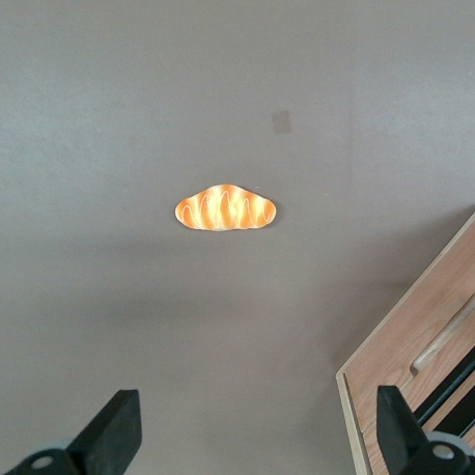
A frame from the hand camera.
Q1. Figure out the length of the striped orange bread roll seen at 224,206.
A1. around 5.3 in

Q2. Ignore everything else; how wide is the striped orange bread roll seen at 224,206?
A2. around 2.4 in

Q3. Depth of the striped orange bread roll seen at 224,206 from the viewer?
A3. around 21.5 in

